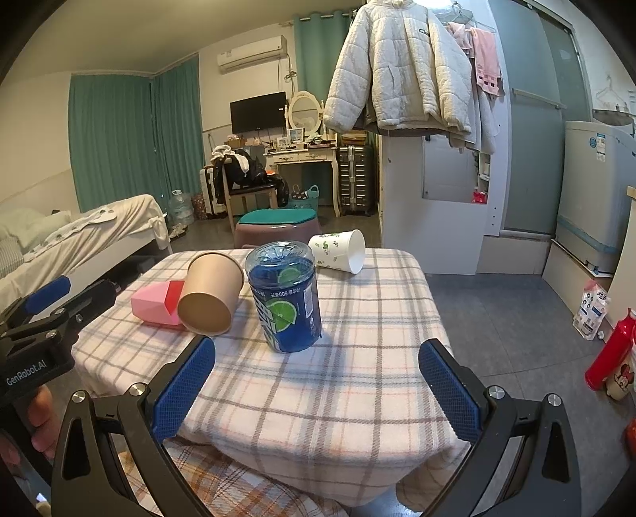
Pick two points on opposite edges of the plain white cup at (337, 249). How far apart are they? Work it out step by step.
Real span ≈ 6.0 cm
Opposite edges: (335, 233), (341, 270)
Span in pixels = √((341 - 335)² + (270 - 233)²) = 37 px
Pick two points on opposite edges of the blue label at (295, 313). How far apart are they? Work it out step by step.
Real span ≈ 6.4 cm
Opposite edges: (261, 321), (318, 309)
Span in pixels = √((318 - 261)² + (321 - 309)²) = 58 px
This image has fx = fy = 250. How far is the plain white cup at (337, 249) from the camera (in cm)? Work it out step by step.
Distance from the camera = focal length · real span / span in pixels = 250 · 6.0 / 37 = 40.5 cm
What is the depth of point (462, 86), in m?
0.677
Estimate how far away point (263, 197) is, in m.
2.767
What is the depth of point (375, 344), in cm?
26.5
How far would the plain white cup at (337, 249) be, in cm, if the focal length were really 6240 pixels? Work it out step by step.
Distance from the camera = focal length · real span / span in pixels = 6240 · 6.0 / 37 = 1011.9 cm
